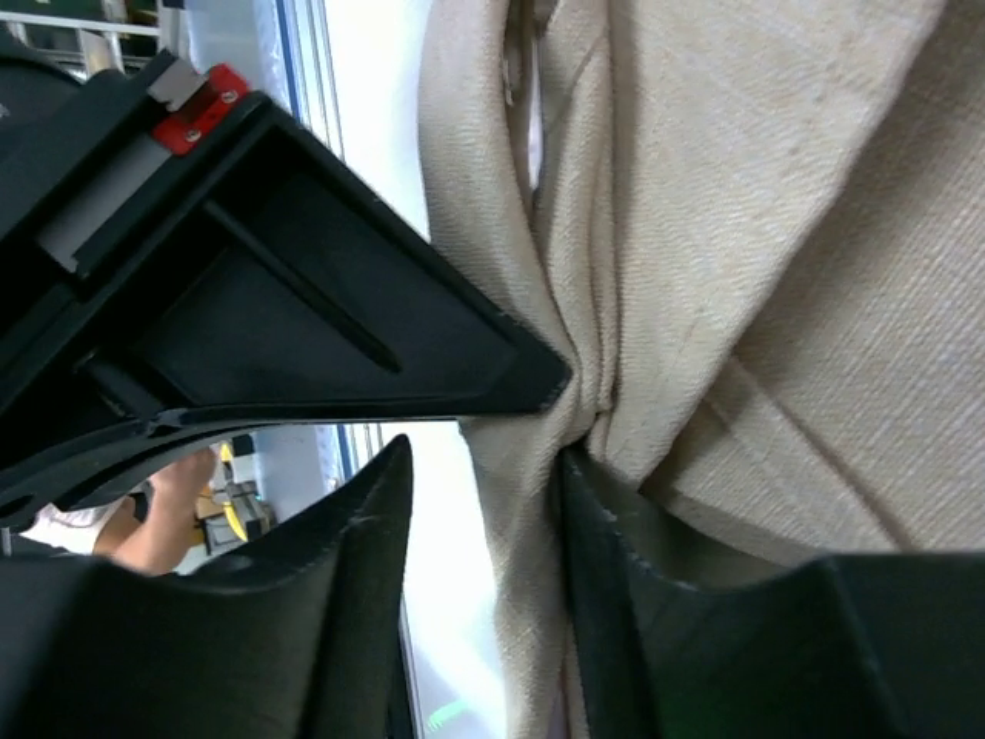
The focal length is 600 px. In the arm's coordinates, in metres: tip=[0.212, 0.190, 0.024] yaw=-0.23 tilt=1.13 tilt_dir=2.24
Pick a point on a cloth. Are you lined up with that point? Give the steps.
Cloth: at (744, 250)
Spot straight below the gripper: (481, 455)
Gap right in the picture ≈ 0.057 m
Gap up in the picture ≈ 0.052 m
Picture right, in the arm's axes = (cos(yaw), sin(yaw)) = (cos(-0.23), sin(-0.23)) = (0.974, -0.228)
Picture up, in the arm's axes = (-sin(yaw), cos(yaw)) = (0.228, 0.974)
Move = gap right * picture right + gap up * picture up = 0.057 * (0.974, -0.228) + 0.052 * (0.228, 0.974) = (0.067, 0.038) m
Target = tip + move = (0.212, 0.190) + (0.067, 0.038) = (0.279, 0.228) m
Distance to move = sqrt(0.067^2 + 0.038^2) = 0.077 m
Lined up (within 0.02 m)? 0.077 >= 0.02, so no
